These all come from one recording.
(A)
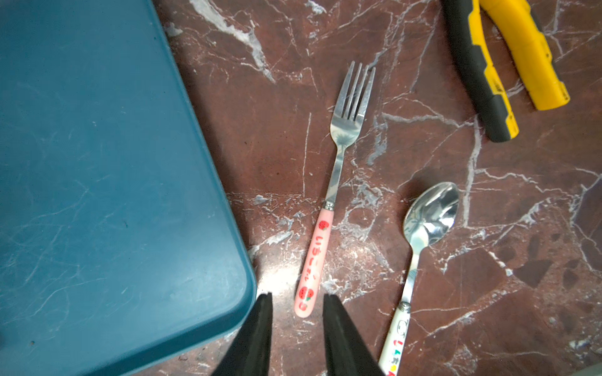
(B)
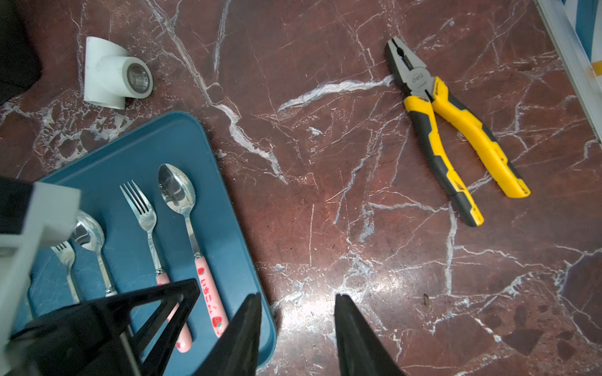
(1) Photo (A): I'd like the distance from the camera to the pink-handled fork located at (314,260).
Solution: The distance between the lens and the pink-handled fork located at (314,260) is 15.9 centimetres.
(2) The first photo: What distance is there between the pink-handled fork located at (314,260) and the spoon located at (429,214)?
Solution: As the crow flies, the pink-handled fork located at (314,260) to the spoon located at (429,214) is 9.0 centimetres.
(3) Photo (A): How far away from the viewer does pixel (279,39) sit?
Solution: Seen from the camera, pixel (279,39) lies at a depth of 15.8 centimetres.
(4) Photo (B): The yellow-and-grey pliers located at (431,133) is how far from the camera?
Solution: The yellow-and-grey pliers located at (431,133) lies at roughly 19.0 centimetres from the camera.
